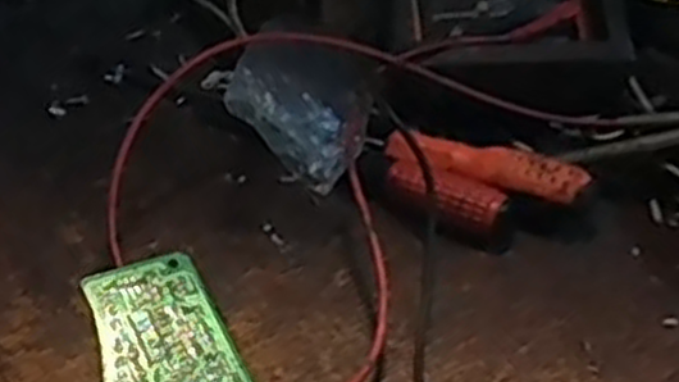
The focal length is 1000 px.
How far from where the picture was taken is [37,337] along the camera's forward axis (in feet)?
1.330

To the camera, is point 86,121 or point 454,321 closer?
point 454,321

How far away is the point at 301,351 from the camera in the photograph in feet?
1.365

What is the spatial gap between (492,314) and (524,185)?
0.216 feet

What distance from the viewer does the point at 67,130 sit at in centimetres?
52.2

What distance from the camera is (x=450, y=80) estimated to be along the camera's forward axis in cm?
50.3

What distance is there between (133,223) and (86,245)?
26mm

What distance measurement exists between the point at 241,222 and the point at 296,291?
5.1 centimetres

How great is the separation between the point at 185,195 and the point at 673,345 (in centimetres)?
22.2

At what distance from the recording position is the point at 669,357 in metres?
0.433

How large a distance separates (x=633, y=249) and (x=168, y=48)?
10.92 inches

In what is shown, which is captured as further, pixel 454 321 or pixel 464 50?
pixel 464 50

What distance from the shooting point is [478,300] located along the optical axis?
1.470 ft

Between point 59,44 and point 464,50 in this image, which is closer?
point 464,50

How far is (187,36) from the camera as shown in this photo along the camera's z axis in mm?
604

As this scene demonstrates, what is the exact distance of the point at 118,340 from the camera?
0.344 metres

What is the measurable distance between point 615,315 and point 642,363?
26mm

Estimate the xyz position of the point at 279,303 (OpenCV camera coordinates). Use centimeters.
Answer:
(-2.6, 4.8, 43.6)

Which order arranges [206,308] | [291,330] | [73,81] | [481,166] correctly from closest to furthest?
1. [206,308]
2. [291,330]
3. [481,166]
4. [73,81]

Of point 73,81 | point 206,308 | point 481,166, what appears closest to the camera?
point 206,308

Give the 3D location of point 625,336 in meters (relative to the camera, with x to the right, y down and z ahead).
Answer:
(0.114, 0.060, 0.438)

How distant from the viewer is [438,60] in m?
0.501

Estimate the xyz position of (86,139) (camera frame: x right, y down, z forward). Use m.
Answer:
(-0.133, -0.028, 0.518)
